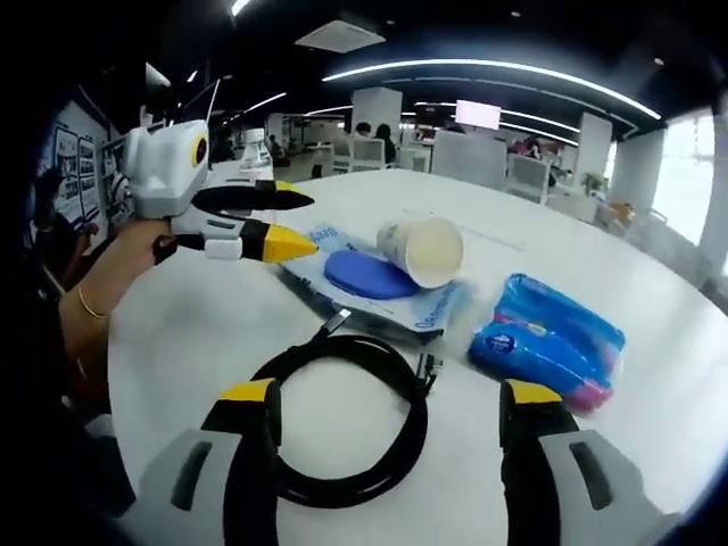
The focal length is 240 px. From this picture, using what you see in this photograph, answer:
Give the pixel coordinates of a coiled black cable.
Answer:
(337, 416)

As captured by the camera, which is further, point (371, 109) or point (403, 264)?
point (371, 109)

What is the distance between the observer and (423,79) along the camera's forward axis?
3.85 meters

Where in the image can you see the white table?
[671, 377]

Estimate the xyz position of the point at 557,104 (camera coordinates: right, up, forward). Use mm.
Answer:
(3659, 3695, 3124)

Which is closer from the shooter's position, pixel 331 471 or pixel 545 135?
pixel 331 471

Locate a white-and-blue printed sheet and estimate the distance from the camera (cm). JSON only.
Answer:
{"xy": [430, 311], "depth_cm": 21.0}

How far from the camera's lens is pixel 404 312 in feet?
0.68

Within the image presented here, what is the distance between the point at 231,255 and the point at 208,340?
8.8 centimetres

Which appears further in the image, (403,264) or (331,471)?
(403,264)

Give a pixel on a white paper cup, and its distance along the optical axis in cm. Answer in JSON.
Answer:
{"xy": [422, 250], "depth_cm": 22.1}

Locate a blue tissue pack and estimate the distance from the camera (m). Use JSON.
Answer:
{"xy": [546, 339], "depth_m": 0.160}

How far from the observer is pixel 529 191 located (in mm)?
2036

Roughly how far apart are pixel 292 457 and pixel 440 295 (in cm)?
19.2

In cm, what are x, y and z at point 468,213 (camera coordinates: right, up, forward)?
(19.2, 15.0, 53.0)

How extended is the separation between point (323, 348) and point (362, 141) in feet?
10.49

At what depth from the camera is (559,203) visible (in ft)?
7.20

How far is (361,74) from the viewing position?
3951 mm

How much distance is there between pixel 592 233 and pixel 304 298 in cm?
86.4

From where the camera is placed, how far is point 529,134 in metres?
3.83

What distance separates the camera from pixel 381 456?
115 mm

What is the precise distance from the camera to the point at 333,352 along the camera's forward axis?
0.577 ft
